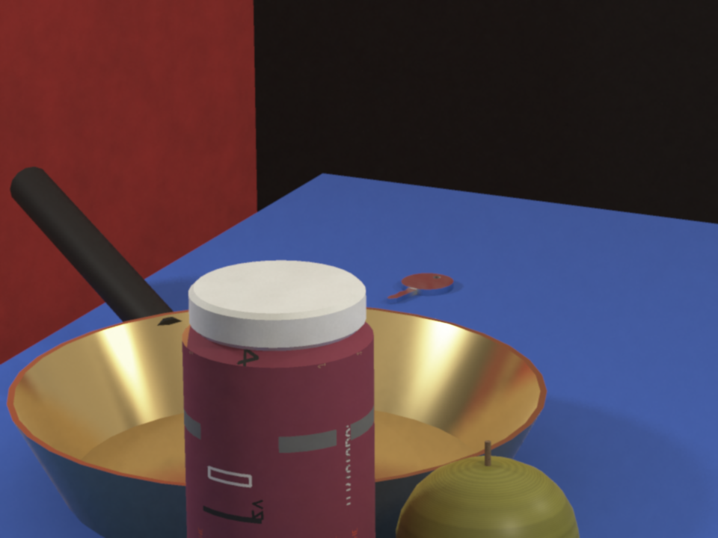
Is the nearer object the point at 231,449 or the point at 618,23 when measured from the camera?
the point at 231,449

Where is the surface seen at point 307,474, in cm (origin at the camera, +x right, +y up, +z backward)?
(-2.0, -7.9, -127.4)

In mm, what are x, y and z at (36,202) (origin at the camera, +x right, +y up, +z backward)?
(-163, 34, -1691)

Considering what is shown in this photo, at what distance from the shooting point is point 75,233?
1.658 m

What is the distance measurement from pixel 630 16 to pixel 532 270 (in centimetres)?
163.8

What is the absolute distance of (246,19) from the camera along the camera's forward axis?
2.594m

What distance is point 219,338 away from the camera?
1.266m

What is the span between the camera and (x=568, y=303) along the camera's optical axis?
5.696 feet

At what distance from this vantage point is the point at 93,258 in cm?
163.8

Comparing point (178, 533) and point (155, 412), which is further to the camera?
point (155, 412)

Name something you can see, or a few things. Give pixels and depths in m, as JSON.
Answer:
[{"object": "jar", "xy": [279, 403], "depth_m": 1.264}]

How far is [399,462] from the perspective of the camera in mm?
1513

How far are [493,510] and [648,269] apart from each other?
1.632 ft

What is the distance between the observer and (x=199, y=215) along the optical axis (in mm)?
2564

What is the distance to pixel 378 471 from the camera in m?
1.503

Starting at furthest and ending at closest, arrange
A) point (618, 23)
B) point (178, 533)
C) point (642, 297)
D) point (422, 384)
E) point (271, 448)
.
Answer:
point (618, 23), point (642, 297), point (422, 384), point (178, 533), point (271, 448)

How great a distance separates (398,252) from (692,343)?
210 mm

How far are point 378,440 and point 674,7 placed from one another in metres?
1.891
